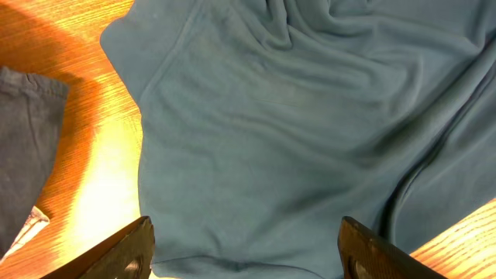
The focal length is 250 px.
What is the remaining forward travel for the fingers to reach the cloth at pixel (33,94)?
That'd be 12.4 centimeters.

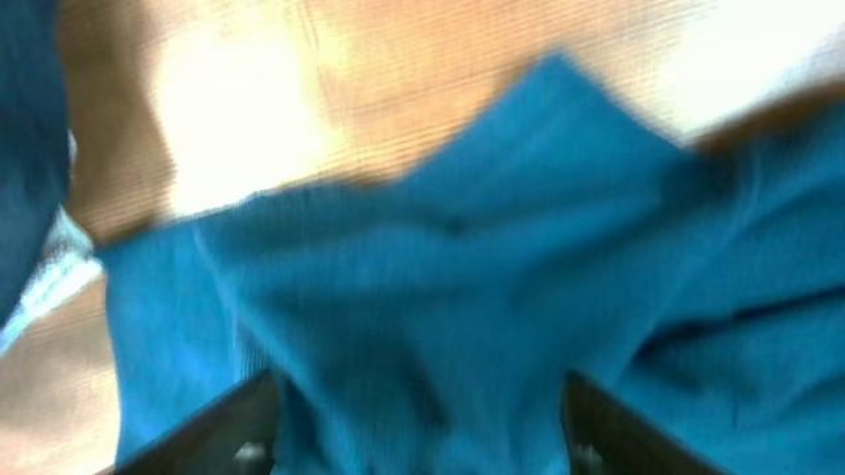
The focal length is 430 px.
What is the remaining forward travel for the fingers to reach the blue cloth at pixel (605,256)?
That'd be 9.5 centimeters.

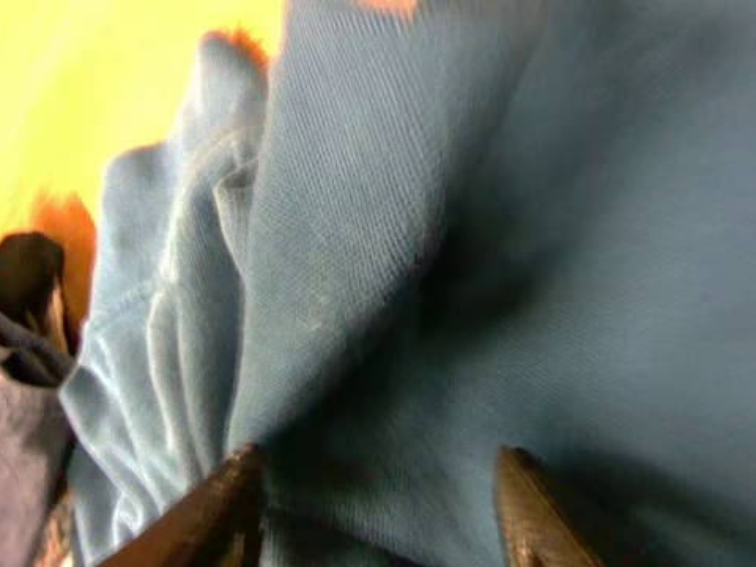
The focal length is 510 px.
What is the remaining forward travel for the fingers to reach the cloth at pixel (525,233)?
That'd be 2.8 centimeters.

